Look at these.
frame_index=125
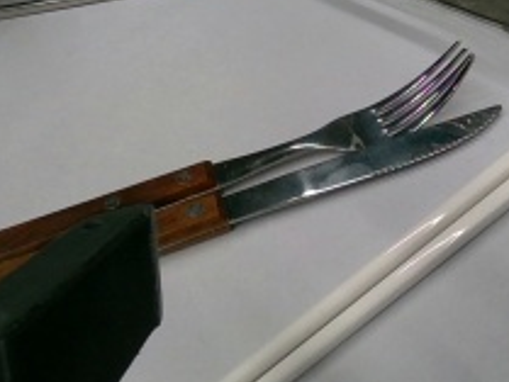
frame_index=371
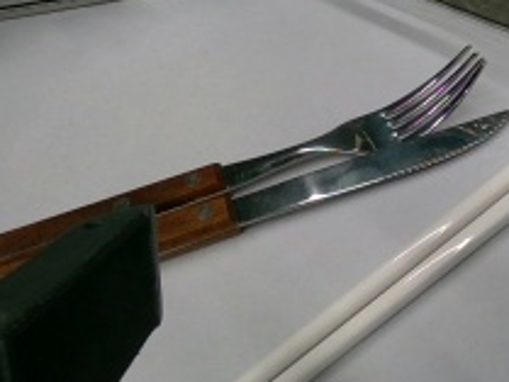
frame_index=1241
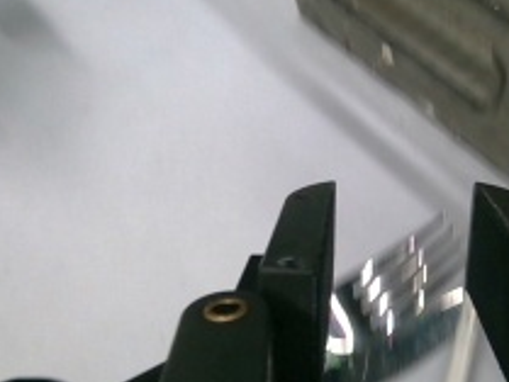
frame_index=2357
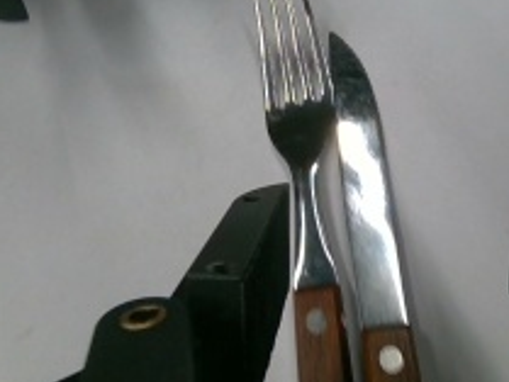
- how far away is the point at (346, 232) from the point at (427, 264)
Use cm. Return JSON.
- {"value_cm": 2.6}
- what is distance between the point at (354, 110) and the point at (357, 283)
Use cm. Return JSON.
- {"value_cm": 5.8}
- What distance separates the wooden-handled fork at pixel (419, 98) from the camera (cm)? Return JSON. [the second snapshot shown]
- {"value_cm": 20.1}
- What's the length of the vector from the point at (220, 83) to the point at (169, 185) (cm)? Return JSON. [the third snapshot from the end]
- {"value_cm": 7.2}
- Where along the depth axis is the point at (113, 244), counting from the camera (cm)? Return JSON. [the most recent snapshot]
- {"value_cm": 18.3}
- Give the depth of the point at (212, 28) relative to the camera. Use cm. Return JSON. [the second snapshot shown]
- {"value_cm": 28.8}
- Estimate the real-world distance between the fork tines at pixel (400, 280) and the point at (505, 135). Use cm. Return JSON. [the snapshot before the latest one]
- {"value_cm": 6.3}
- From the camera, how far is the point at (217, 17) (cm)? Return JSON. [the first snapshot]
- {"value_cm": 29.0}
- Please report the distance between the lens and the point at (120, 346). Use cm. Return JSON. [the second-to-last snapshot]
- {"value_cm": 20.4}
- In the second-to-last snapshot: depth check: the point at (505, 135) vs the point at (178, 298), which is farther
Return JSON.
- {"value": "point at (178, 298)"}
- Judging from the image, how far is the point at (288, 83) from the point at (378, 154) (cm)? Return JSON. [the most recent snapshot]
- {"value_cm": 4.4}
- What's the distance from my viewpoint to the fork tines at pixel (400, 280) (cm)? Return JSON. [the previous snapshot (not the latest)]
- {"value_cm": 18.4}
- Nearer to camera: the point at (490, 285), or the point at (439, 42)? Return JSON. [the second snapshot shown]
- {"value": "point at (490, 285)"}
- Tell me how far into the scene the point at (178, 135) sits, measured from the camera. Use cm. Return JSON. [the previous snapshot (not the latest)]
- {"value_cm": 23.9}
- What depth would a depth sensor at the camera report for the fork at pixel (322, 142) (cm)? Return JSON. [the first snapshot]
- {"value_cm": 19.8}
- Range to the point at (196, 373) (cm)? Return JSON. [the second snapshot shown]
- {"value_cm": 15.8}
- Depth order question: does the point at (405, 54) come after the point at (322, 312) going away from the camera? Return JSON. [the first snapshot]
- {"value": true}
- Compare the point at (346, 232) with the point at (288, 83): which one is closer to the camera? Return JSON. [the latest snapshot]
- {"value": "point at (346, 232)"}
